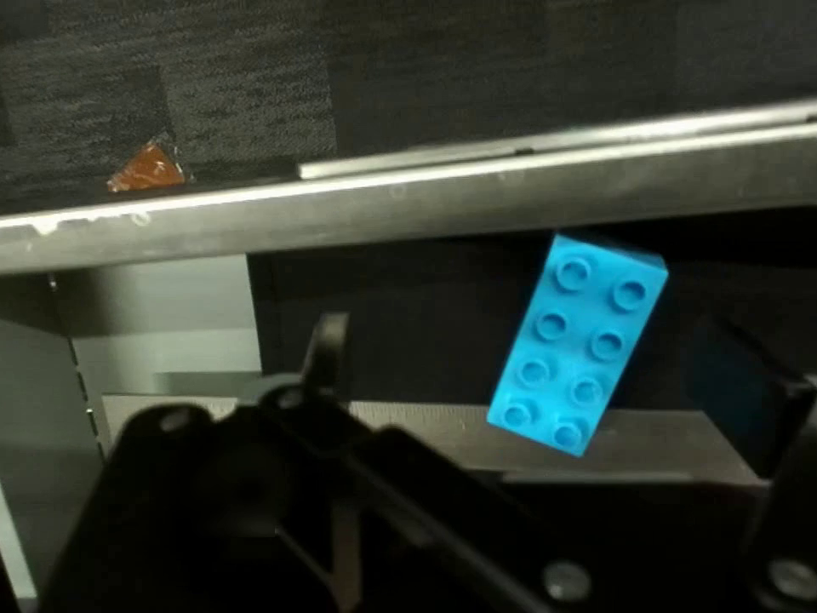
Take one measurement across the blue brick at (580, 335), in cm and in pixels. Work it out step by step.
True size ≈ 6.5 cm
Edges: (539, 441), (614, 249)
Apparent size = √((614 − 539)² + (441 − 249)²) = 206 px
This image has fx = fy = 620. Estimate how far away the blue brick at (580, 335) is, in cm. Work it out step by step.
Distance = focal length × true size ÷ apparent size = 620 × 6.5 ÷ 206 = 19.6 cm
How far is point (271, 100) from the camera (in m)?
1.126
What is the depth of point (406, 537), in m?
0.083
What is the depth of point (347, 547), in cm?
9.9
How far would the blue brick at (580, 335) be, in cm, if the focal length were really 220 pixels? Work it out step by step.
Distance = focal length × true size ÷ apparent size = 220 × 6.5 ÷ 206 = 6.9 cm
